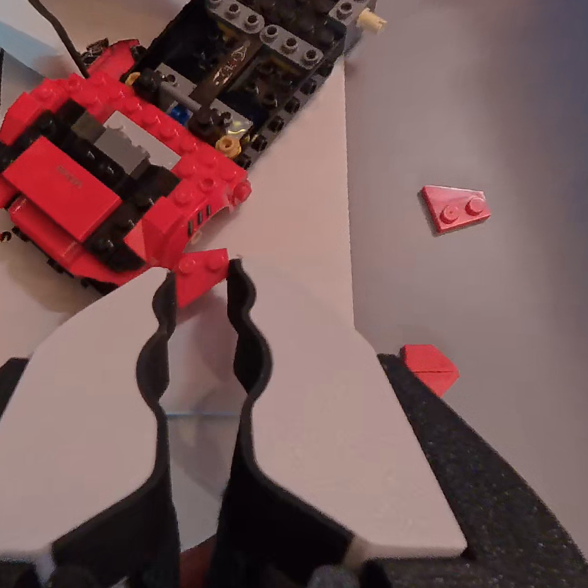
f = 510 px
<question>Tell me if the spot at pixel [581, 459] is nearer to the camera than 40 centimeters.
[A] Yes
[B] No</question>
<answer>A</answer>
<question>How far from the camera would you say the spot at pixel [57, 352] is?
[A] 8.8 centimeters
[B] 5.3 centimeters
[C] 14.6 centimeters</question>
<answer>A</answer>
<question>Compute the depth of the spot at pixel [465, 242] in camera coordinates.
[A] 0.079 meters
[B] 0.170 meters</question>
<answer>B</answer>
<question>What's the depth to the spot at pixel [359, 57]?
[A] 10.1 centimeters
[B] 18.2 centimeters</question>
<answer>B</answer>
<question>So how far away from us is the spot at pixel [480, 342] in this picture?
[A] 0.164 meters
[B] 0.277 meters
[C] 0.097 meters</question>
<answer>A</answer>
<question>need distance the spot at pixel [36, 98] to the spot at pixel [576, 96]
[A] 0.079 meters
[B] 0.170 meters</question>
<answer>B</answer>
